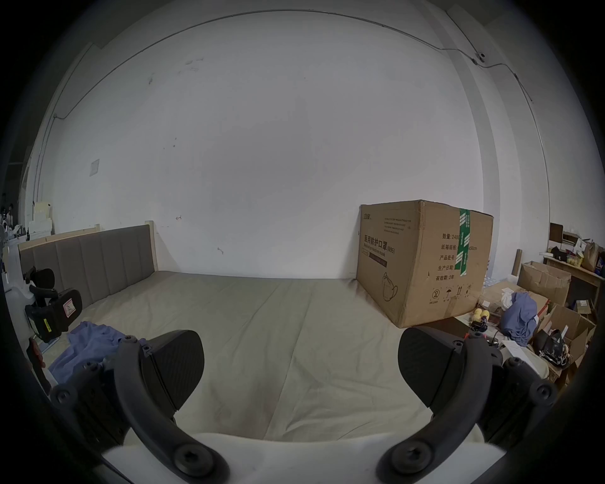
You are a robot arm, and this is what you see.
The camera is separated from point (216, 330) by 55 cm.
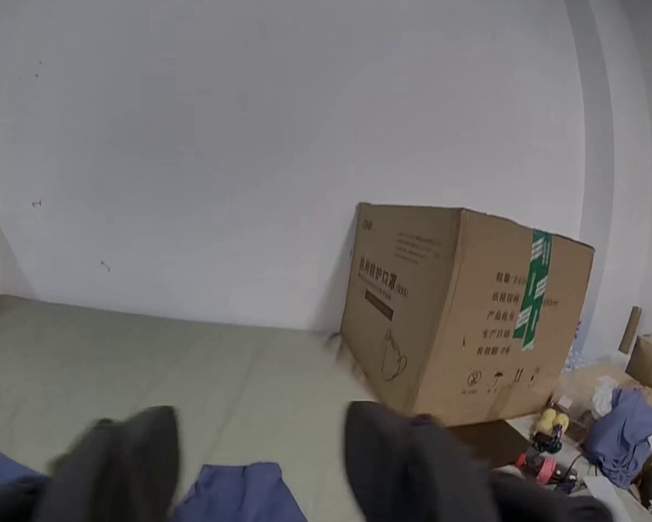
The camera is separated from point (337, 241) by 116 cm.
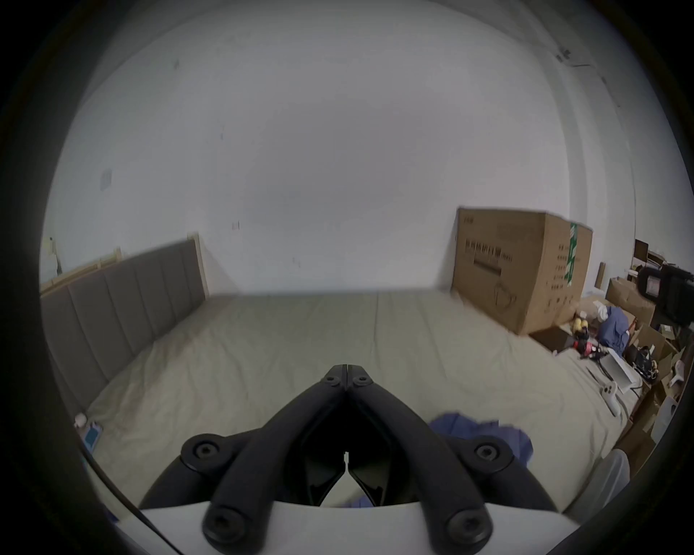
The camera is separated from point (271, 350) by 61 cm.
